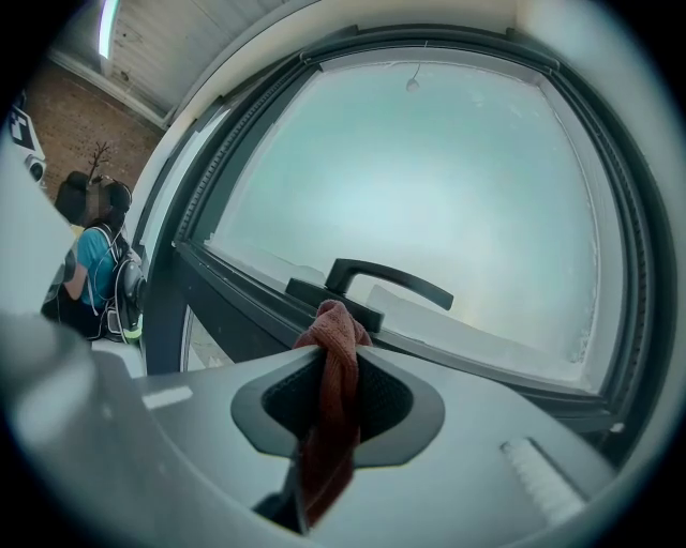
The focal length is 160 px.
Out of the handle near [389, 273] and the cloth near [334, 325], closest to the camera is the cloth.
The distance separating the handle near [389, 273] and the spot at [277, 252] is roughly 188 mm.
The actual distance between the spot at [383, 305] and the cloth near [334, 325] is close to 100 mm.
